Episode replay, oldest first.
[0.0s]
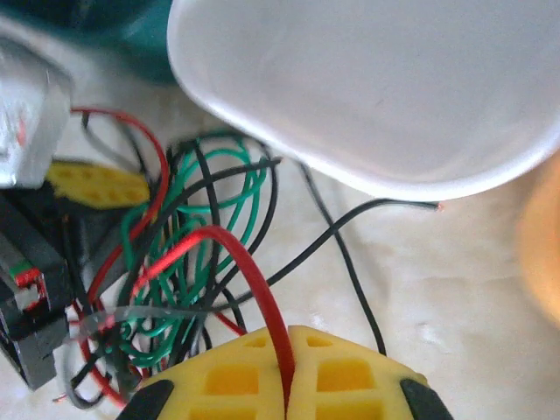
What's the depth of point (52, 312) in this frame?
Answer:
It's about 0.129 m away.
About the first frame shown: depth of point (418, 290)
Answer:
I'd estimate 0.163 m.
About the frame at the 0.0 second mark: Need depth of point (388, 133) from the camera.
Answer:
Point (388, 133) sits about 0.177 m away.
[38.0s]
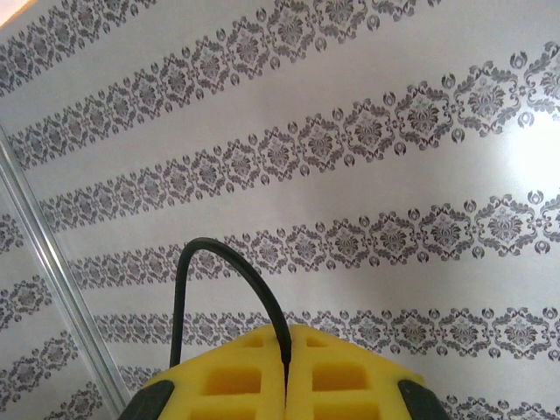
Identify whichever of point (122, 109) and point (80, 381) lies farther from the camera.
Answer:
Looks like point (80, 381).
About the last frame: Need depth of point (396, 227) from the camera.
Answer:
It's 0.417 m away.
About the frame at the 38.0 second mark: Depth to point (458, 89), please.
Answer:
Depth: 0.345 m.
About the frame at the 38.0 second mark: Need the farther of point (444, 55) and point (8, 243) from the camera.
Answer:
point (8, 243)
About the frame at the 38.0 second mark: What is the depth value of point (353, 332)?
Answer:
Its depth is about 0.491 m.
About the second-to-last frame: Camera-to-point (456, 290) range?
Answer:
0.158 m, roughly.
